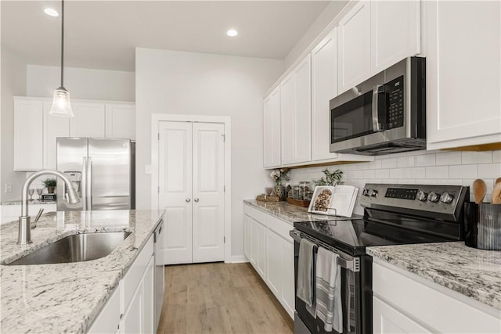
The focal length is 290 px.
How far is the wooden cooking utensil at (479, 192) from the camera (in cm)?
130.0
